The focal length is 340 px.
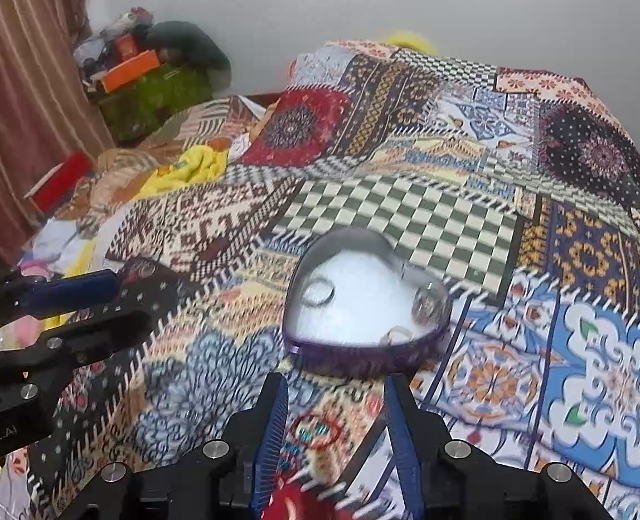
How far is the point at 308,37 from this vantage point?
131.6 centimetres

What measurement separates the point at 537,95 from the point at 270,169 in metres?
0.56

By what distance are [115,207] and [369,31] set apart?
1184 mm

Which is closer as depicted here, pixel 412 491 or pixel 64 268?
pixel 412 491

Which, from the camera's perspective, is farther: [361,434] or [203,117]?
[203,117]

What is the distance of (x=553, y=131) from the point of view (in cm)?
51.0

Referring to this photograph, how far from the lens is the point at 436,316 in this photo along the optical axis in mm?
187

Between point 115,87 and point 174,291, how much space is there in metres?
1.49

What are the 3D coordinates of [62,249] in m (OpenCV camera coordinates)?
(-0.621, -0.045, 0.664)

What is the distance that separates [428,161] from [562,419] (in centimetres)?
36.1

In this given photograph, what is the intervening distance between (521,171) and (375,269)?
0.37 metres

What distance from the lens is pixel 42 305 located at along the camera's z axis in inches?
5.10

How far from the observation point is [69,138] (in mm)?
1378

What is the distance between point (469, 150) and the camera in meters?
0.45

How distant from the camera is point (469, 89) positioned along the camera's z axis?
0.62m

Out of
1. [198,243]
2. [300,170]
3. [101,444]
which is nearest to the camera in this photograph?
[101,444]

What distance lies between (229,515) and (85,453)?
8.22 inches

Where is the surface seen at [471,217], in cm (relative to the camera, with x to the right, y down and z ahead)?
(13.0, -4.0, 27.8)

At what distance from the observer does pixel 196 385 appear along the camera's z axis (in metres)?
0.21

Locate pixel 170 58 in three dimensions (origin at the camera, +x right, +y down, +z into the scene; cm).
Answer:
(-70.2, -97.2, 131.5)

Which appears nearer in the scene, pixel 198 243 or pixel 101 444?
pixel 101 444

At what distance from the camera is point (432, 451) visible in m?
0.07

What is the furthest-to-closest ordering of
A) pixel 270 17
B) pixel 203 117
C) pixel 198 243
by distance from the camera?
pixel 270 17 → pixel 203 117 → pixel 198 243
